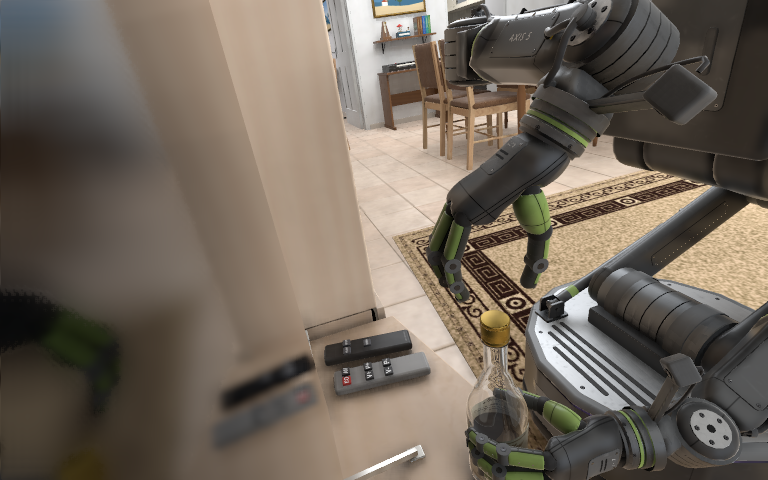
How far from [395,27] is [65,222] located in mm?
5438

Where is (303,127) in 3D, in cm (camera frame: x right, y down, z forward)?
(-13.5, -18.8, 63.0)

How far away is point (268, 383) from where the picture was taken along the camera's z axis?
4.83 inches

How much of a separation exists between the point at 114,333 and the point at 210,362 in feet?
0.105

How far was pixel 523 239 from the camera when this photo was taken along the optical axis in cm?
177.2

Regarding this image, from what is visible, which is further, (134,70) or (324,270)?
(324,270)

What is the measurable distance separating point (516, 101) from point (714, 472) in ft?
8.502

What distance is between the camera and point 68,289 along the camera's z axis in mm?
34

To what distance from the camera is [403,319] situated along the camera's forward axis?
4.496ft

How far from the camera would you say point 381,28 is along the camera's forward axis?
4.668 metres

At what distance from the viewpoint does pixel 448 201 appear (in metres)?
0.351

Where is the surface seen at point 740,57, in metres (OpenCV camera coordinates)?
(0.433, -0.221, 0.457)

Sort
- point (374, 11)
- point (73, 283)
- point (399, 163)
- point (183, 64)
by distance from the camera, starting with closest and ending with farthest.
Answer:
point (73, 283)
point (183, 64)
point (399, 163)
point (374, 11)

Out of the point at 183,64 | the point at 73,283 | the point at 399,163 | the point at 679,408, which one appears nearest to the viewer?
the point at 73,283

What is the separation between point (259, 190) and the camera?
1.064ft

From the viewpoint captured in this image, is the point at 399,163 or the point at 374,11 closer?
the point at 399,163

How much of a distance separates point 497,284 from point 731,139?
1034mm

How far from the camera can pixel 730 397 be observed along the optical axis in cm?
42.0

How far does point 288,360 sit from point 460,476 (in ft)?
1.373

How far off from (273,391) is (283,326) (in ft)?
0.310

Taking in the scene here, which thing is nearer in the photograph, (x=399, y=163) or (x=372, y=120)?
(x=399, y=163)

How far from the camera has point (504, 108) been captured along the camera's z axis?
9.016 ft

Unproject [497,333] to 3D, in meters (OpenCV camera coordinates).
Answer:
(0.114, 0.094, 0.379)
